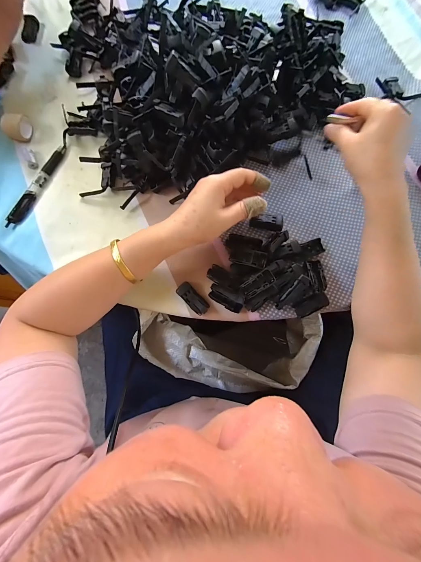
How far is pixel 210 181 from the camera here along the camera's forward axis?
266 millimetres

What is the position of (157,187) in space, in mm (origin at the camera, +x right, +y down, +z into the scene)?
(-75, -132, 350)

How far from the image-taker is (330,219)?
0.348 meters

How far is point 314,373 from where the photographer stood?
1.617 feet

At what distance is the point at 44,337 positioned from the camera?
28.6 cm

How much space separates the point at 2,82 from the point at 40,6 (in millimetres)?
175

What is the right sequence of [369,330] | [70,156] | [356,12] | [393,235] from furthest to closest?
[356,12] → [70,156] → [369,330] → [393,235]

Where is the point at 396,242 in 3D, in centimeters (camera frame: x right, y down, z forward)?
(20.8, -4.3, 27.7)

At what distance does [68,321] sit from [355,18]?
2.292ft

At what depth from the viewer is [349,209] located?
336 millimetres

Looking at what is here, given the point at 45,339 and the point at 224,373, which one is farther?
the point at 224,373

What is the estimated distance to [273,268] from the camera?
12.58 inches

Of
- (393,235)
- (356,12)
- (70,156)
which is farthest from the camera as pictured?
(356,12)

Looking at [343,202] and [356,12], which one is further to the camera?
[356,12]

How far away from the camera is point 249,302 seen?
0.316 metres

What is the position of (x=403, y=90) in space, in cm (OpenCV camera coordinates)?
(30.8, -30.3, 39.3)

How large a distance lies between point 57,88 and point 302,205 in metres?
0.431

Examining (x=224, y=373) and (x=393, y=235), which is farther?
(x=224, y=373)

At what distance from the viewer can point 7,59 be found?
1.313ft

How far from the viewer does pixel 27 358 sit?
25.0cm

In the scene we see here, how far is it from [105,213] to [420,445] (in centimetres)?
43.9

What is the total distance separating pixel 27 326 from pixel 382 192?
16.49 inches

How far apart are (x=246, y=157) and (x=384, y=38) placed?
367 millimetres
